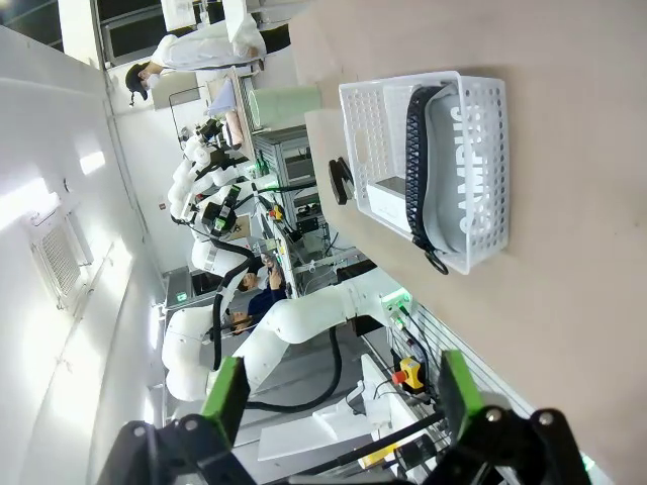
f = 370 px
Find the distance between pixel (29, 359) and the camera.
~1.65 m

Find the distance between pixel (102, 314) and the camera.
~3.04 m

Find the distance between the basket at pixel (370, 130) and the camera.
~0.58 m

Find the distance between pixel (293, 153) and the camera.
~2.78 m

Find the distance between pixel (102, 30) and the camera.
~4.11 m

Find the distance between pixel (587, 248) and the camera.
~0.29 m

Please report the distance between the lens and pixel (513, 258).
~0.40 m

